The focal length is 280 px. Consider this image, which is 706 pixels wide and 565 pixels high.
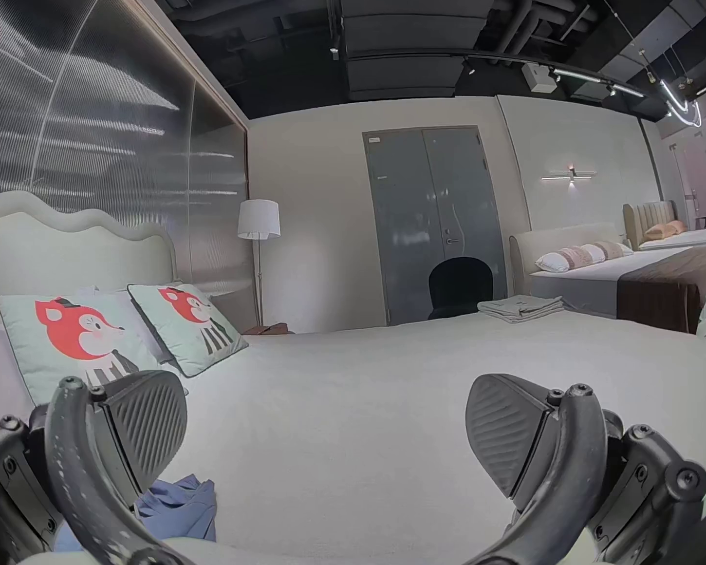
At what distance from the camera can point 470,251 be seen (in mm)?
2934

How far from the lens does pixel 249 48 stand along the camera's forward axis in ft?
8.051

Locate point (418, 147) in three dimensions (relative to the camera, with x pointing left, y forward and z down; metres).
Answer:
(-0.780, 2.852, -1.510)

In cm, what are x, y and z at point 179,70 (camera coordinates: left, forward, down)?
(131.9, 140.0, -159.4)

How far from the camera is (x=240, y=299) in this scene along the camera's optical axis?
2498mm

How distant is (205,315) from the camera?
39.57 inches

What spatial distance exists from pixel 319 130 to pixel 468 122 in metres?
1.837

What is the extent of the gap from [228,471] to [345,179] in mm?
2900

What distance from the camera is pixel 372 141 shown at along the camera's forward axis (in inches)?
112.34

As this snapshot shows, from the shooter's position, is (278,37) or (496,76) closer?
(278,37)

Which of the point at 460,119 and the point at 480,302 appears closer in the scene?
the point at 480,302

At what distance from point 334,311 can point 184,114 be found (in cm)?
234.6

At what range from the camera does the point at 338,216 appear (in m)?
2.895

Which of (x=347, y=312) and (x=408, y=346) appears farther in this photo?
(x=347, y=312)

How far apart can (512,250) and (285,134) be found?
296.9 cm

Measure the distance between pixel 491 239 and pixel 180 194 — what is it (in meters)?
3.086

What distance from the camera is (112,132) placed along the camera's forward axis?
88.3cm

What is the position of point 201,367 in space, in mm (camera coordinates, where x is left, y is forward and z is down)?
(502, 824, 305)

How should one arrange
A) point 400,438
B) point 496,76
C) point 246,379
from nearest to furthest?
point 400,438 < point 246,379 < point 496,76

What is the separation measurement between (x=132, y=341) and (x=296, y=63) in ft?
12.172

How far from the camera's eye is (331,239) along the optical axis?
2907mm

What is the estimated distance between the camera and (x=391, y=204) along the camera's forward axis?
289.4 centimetres

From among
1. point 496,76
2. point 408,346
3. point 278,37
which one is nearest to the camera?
point 408,346
